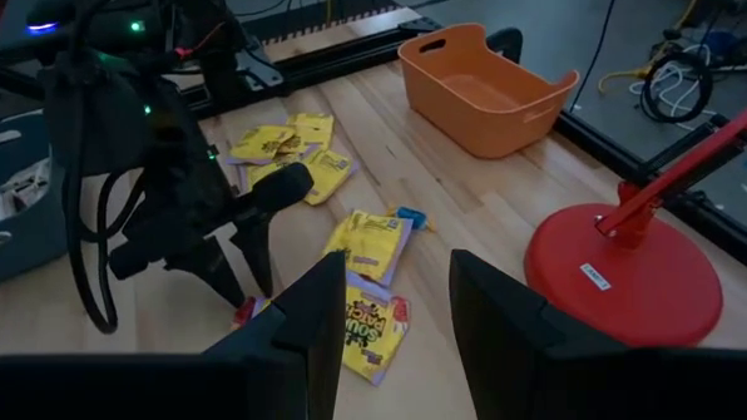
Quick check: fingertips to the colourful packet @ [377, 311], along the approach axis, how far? 0.199 m or so.
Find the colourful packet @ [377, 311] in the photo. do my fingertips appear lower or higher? In the photo, the fingertips appear higher than the colourful packet @ [377, 311].
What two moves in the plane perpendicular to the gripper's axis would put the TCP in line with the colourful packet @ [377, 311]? You'd move 0.013 m to the right and 0.161 m down.
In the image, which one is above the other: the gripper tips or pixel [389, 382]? In the image, the gripper tips are above pixel [389, 382].
